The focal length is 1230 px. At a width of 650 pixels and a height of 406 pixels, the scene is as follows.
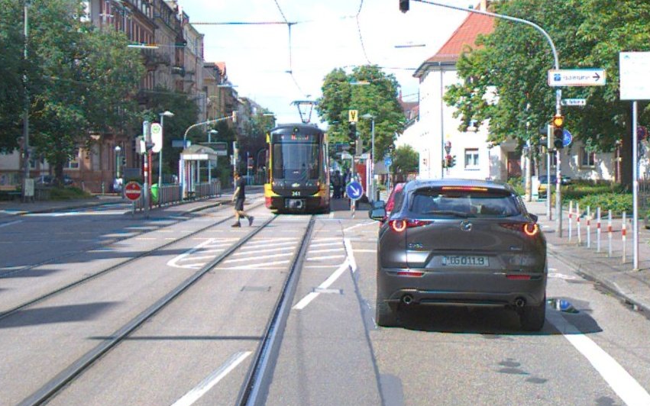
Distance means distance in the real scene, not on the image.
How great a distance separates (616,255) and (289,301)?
10.6 metres

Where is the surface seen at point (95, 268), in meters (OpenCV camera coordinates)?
(-3.85, 1.05, 21.14)

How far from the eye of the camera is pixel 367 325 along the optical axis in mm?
13032

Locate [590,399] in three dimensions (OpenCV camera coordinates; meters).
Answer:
(1.90, 1.34, 8.73)

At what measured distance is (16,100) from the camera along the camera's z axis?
60.2 meters

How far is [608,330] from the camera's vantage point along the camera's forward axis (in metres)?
13.1

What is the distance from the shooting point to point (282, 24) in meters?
35.8

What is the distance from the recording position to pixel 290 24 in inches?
1407

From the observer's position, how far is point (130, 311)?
46.6ft

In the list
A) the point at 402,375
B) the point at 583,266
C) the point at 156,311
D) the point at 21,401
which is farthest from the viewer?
the point at 583,266

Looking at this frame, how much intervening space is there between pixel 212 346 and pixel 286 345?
0.65 metres

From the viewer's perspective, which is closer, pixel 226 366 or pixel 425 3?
pixel 226 366

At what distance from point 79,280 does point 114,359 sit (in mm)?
8236

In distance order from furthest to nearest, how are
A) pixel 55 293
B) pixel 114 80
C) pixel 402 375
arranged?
pixel 114 80
pixel 55 293
pixel 402 375

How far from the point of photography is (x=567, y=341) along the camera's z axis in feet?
39.7

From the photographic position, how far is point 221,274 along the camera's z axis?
19565 millimetres

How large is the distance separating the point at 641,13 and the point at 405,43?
2905 centimetres

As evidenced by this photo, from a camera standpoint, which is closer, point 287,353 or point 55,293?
point 287,353

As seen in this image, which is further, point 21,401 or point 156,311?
point 156,311

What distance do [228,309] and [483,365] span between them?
4689mm

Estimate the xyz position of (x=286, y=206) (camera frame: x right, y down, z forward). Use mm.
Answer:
(-1503, 120, 48491)

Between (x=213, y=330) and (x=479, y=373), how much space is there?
3454 mm

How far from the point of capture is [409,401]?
8559 mm
